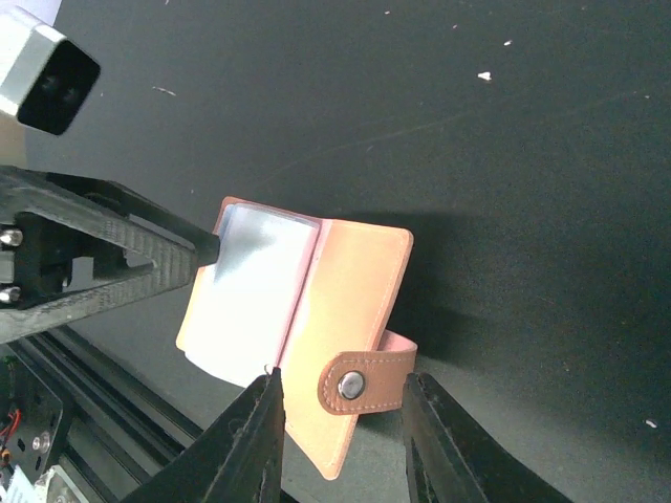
> State the lateral offset of the metal stud seen at (x=352, y=383) with respect to the gripper tips. I need it in cm.
0.4 right
> How far would my fingertips travel in a straight line to get to the card holder seen at (x=339, y=324) (cm)? Number only.
8.5
> For this image, determine the depth of the metal stud seen at (x=352, y=383). I need it in cm. Number only.
13.4
